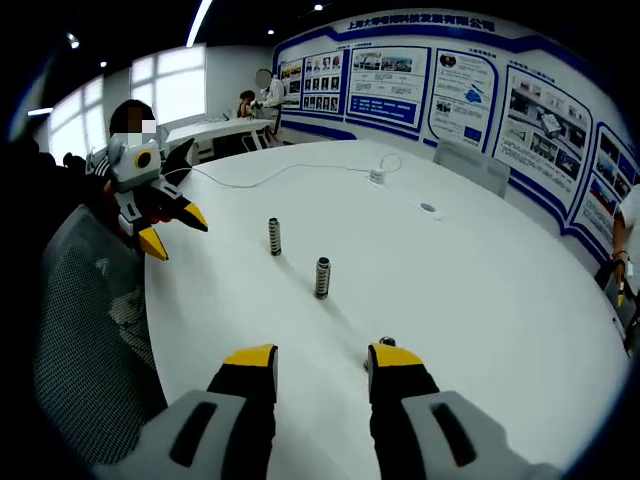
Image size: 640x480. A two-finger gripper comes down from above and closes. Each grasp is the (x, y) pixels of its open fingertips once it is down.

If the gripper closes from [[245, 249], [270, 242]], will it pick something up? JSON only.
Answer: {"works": false, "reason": "finger_hits_object"}

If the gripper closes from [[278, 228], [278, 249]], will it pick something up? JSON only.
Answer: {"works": true}

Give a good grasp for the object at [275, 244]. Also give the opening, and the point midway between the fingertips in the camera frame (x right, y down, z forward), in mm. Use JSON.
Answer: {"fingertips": [[261, 239], [288, 237]], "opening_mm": 38, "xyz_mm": [-70, -11, 295]}

